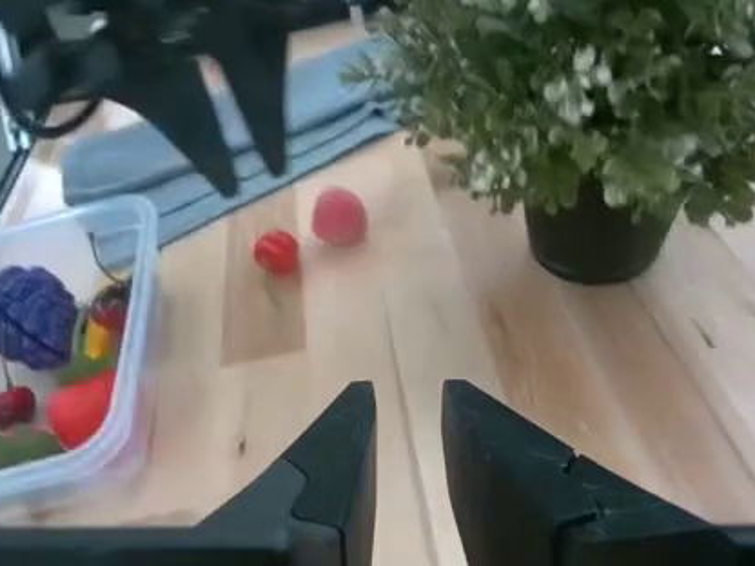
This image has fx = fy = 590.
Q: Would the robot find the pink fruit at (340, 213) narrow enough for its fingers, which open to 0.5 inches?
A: Nope
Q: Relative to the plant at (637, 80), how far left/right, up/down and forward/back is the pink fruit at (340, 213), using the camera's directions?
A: Left 3 inches, down 1 inch, forward 7 inches
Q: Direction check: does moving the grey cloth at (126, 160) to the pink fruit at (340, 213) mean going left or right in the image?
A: Right
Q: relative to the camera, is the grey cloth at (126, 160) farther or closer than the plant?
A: Farther
